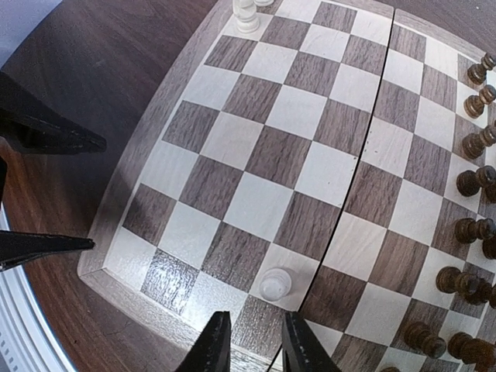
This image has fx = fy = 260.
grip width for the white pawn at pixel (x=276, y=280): 1.6 centimeters.
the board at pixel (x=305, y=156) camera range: 14.5 centimeters.
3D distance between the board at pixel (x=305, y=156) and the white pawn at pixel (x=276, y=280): 7.0 centimeters.
